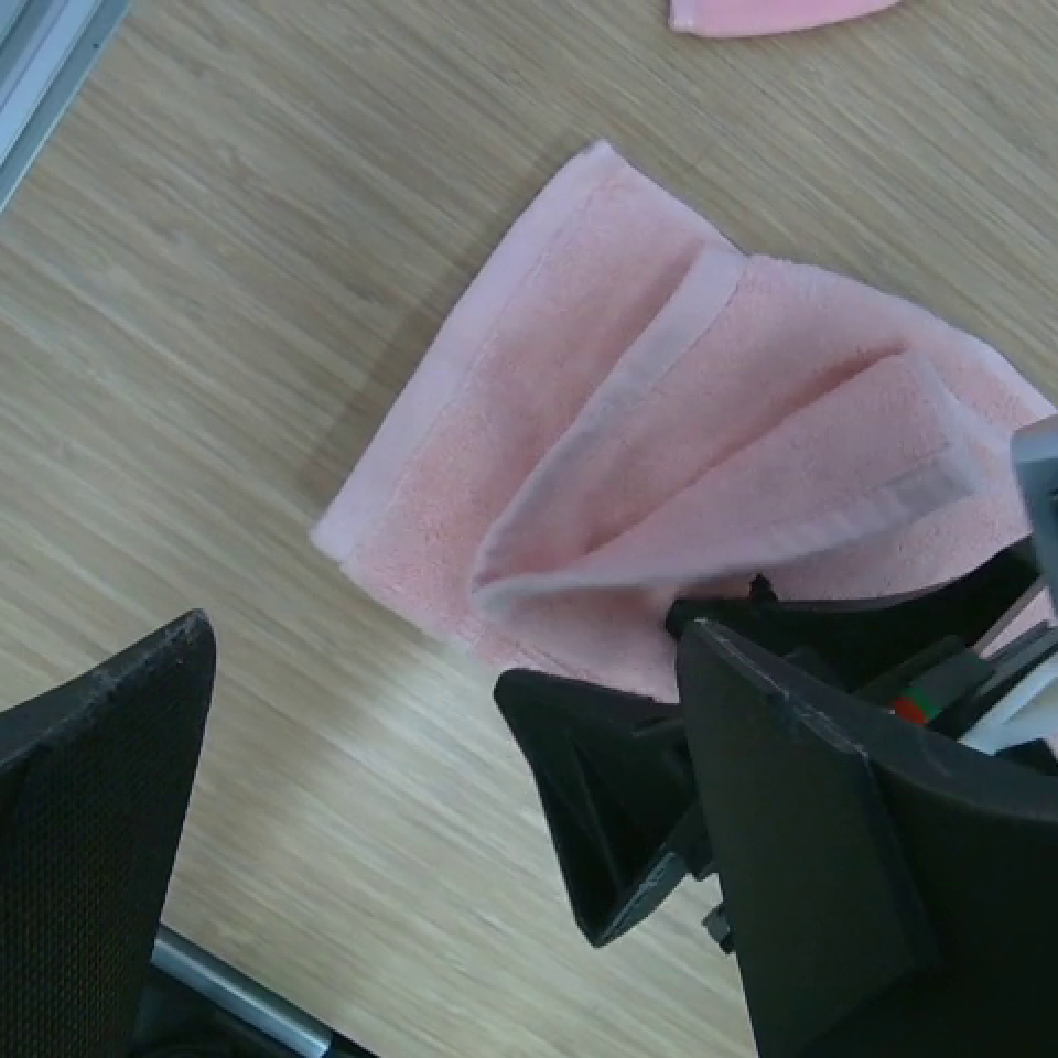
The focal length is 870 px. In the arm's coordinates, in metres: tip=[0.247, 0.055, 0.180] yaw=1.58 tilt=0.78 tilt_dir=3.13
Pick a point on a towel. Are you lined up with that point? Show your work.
Towel: pixel (655, 413)
Going straight down, the gripper lands at: (447, 539)
Gap right in the image ≈ 0.075 m
Gap up in the image ≈ 0.046 m
Image right, in the arm's axes = (cos(yaw), sin(yaw)) = (cos(1.58), sin(1.58)) = (-0.009, 1.000)
Image up, in the arm's axes = (-sin(yaw), cos(yaw)) = (-1.000, -0.009)
Move = gap right × image right + gap up × image up = 0.075 × (-0.009, 1.000) + 0.046 × (-1.000, -0.009) = (-0.047, 0.075) m
Target = tip + move = (0.247, 0.055) + (-0.047, 0.075) = (0.200, 0.130) m
Distance to move = √((-0.047)² + 0.075²) = 0.089 m
Lined up (within 0.02 m)? 0.089 ≥ 0.02, so no
